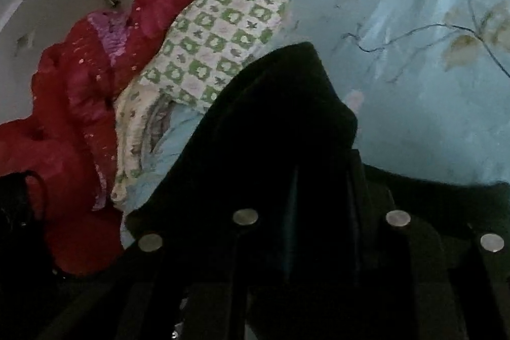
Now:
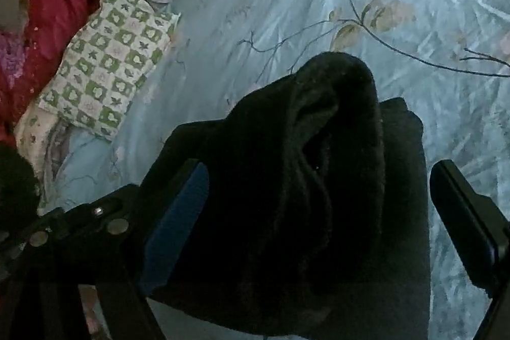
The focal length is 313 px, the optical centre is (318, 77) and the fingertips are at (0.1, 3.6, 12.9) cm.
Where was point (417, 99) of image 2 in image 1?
out of view
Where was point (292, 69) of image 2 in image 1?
[397, 79]
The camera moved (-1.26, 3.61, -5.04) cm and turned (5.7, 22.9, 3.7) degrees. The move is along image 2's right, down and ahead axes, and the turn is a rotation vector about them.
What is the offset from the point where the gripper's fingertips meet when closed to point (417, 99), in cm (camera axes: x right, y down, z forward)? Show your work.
In image 1: out of view, so can't triangulate
Estimated depth ≈ 19.6 cm
Right of the camera ≈ 6.4 cm
Down from the camera ≈ 1.4 cm
Offset = (right, down, depth) − fingertips = (6.4, 1.4, 19.6) − (0.1, 3.6, 12.9) = (6.3, -2.2, 6.7) cm
Between the fingers? no
